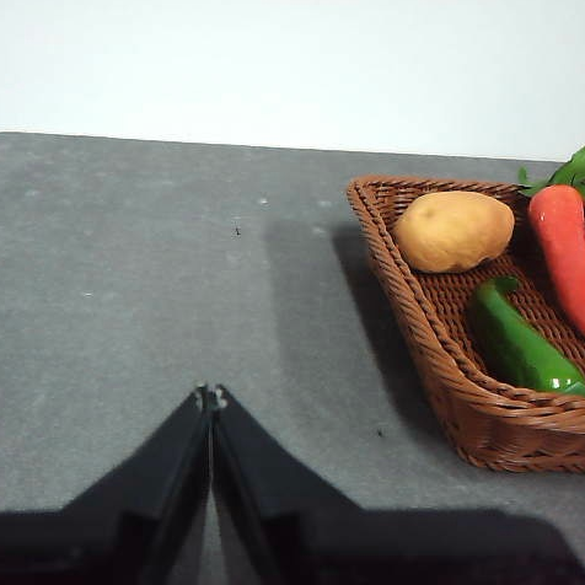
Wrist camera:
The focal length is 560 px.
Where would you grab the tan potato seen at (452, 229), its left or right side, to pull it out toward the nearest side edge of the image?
right
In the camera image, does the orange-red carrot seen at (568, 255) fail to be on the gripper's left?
yes
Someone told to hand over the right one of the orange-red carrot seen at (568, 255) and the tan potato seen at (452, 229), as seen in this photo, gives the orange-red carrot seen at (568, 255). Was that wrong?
no
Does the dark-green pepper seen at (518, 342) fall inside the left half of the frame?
no
